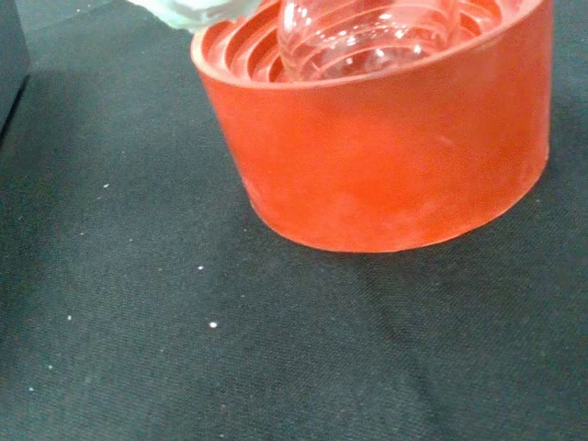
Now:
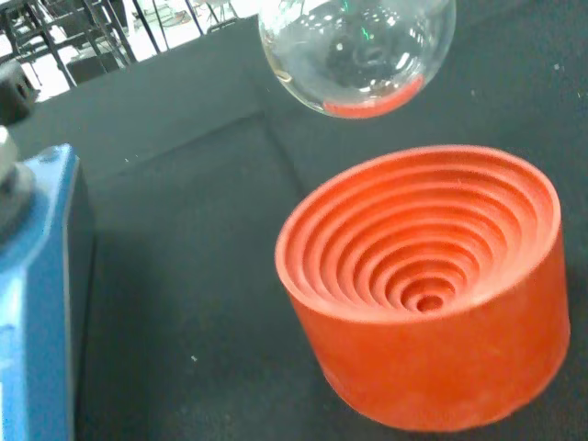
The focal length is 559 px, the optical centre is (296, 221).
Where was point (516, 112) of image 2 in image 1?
out of view
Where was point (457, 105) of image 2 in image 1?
out of view
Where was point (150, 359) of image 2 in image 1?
[57, 186]
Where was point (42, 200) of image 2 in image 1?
out of view
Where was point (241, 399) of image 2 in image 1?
[150, 223]
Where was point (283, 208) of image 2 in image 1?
hidden
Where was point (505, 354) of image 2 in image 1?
[459, 148]
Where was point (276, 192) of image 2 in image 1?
hidden
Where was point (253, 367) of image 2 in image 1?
[170, 193]
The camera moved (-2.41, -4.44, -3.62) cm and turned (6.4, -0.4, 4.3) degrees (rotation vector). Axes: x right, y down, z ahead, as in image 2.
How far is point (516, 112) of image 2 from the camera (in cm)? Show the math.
Same point in image 1: out of view, so can't triangulate
Depth ≈ 32.4 cm
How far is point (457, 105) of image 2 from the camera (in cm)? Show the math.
Same point in image 1: out of view, so can't triangulate
Depth ≈ 35.3 cm
